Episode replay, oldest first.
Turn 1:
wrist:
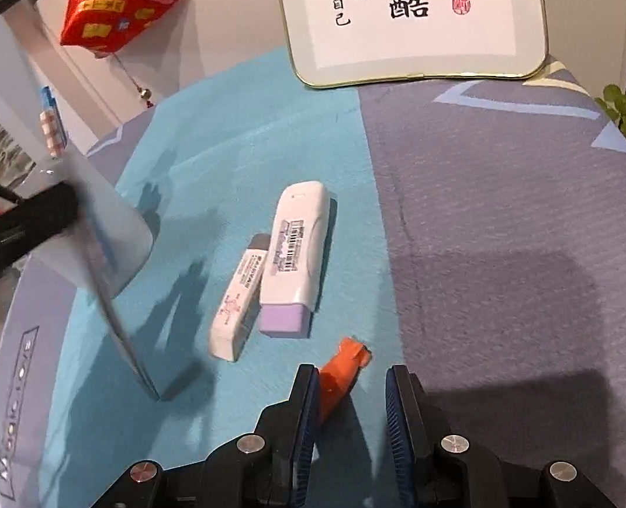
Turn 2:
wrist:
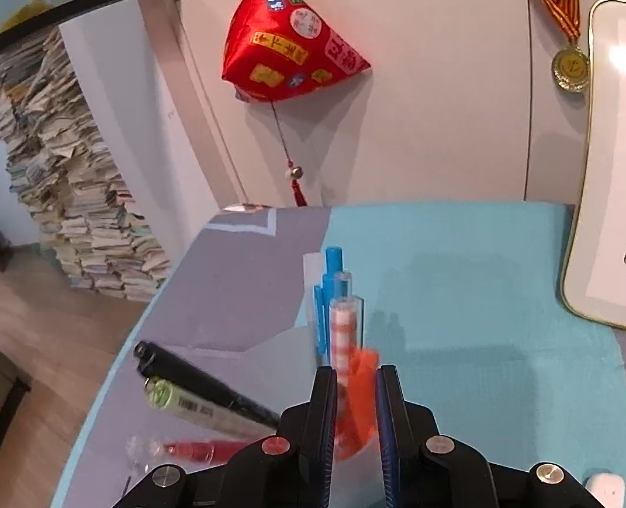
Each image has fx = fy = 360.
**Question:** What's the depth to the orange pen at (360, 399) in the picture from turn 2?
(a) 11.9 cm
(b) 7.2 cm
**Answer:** (a)

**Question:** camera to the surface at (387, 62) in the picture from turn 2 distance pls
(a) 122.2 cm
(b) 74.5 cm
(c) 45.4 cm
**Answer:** (c)

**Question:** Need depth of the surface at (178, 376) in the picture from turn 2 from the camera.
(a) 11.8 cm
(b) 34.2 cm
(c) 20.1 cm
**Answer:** (a)

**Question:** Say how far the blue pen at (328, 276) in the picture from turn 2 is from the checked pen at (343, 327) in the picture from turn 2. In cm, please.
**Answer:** 2.0 cm

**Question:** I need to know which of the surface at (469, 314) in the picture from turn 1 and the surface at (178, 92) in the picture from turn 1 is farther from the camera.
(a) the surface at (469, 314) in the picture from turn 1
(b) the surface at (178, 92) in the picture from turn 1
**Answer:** (b)

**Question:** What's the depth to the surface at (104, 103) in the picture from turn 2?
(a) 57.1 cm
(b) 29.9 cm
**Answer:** (a)

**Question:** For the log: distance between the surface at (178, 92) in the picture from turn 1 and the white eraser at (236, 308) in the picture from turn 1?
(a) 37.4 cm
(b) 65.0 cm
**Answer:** (a)

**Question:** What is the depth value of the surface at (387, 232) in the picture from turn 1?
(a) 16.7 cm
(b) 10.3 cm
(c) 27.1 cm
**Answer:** (a)

